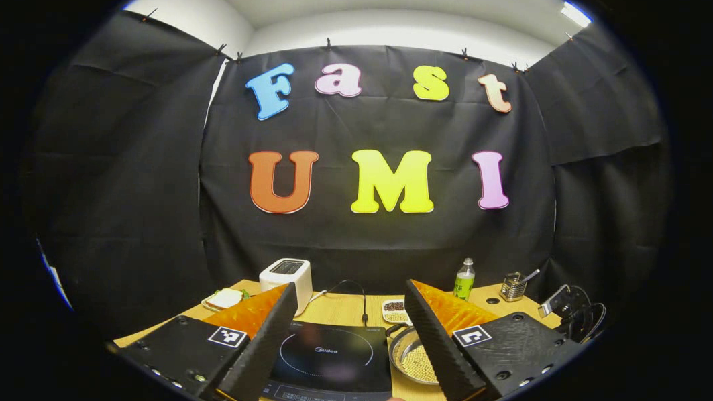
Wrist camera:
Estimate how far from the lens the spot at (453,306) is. Its depth is about 0.10 meters.
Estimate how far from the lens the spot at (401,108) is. Its depth is about 0.85 meters.
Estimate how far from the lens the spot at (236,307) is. Its depth is about 0.09 meters.
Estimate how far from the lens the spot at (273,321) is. Its depth is about 0.09 meters.
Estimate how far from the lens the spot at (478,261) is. Its depth is about 0.79 meters.
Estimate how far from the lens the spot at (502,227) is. Its depth is about 0.80 meters.
